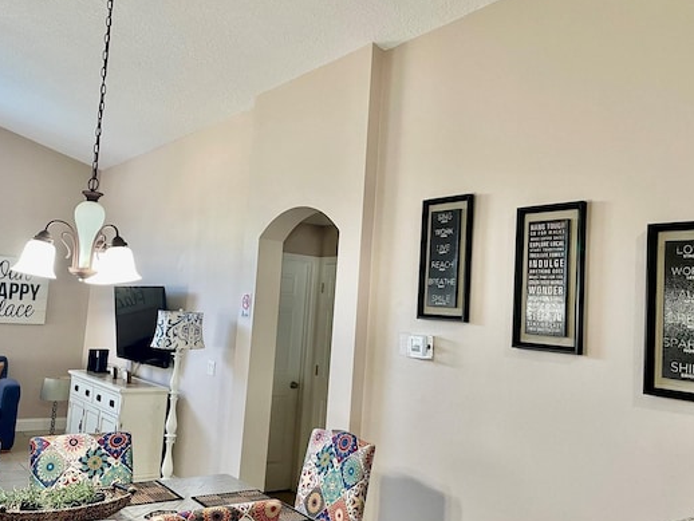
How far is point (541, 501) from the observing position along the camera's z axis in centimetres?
244

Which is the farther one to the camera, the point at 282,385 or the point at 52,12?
the point at 282,385

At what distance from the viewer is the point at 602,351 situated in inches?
91.7

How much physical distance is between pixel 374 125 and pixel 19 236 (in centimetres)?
489

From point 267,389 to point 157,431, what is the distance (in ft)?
4.32

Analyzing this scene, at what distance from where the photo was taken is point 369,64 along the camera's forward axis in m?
3.38

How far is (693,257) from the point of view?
2087 millimetres

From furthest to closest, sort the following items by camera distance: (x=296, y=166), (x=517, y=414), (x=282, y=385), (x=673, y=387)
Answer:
(x=282, y=385) → (x=296, y=166) → (x=517, y=414) → (x=673, y=387)

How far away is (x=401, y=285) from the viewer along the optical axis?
125 inches

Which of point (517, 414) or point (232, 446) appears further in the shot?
point (232, 446)

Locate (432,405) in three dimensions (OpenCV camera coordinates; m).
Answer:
(0.40, 0.68, 2.93)

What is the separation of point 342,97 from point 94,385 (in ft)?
11.4

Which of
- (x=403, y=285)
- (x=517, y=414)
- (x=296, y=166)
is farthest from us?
(x=296, y=166)

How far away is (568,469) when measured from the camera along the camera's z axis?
2.37 meters

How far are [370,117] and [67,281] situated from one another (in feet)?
16.1

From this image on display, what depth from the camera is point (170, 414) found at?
4.53m

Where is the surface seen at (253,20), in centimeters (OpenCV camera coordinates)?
(-50, -128, 331)

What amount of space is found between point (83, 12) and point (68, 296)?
4089mm

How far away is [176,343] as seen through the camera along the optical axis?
420 centimetres

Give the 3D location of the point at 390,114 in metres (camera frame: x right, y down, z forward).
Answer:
(0.23, -0.78, 3.35)

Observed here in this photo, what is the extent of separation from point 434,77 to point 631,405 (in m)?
1.78

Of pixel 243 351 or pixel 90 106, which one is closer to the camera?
pixel 243 351

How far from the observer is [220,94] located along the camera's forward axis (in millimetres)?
4371
